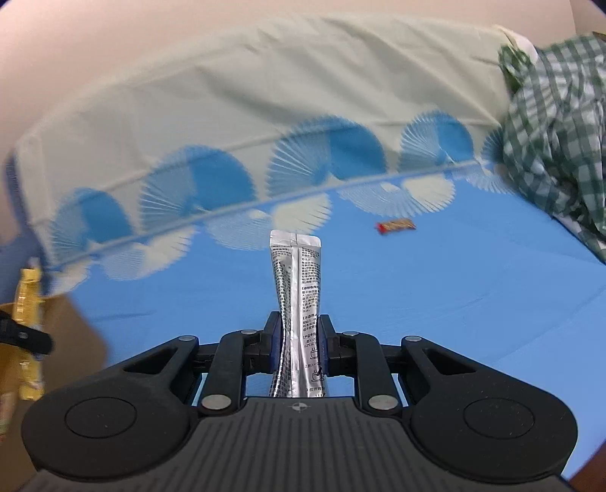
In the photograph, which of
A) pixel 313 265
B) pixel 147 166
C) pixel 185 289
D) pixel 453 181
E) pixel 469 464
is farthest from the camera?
pixel 453 181

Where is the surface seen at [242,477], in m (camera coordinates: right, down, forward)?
(-0.010, 0.037, 0.036)

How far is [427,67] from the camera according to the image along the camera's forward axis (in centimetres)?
52.9

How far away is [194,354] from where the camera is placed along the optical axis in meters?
0.086

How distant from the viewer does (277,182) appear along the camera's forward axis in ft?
1.966

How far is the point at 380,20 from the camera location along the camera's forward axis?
483mm

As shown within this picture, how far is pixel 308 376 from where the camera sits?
112 mm

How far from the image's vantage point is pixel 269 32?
469 millimetres

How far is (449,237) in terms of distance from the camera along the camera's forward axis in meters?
0.450

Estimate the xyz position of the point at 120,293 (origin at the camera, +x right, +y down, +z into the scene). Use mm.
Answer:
(-361, 80, 483)

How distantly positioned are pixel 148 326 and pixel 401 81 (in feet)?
2.356

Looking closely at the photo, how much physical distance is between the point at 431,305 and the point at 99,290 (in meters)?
0.636

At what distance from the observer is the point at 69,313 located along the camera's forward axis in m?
0.295

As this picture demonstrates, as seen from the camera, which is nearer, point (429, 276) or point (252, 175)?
point (429, 276)

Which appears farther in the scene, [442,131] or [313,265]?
[442,131]

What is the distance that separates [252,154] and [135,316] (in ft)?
1.295

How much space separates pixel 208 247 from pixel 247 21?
561mm

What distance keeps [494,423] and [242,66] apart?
2.081 feet

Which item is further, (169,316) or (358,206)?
(358,206)

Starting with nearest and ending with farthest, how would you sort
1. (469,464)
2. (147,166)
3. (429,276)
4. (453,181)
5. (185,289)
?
(469,464) → (429,276) → (185,289) → (147,166) → (453,181)

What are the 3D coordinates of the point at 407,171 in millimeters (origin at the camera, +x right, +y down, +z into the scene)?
(248, -191, 611)

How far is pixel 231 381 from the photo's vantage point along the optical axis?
0.066m

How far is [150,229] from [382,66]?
0.650 metres
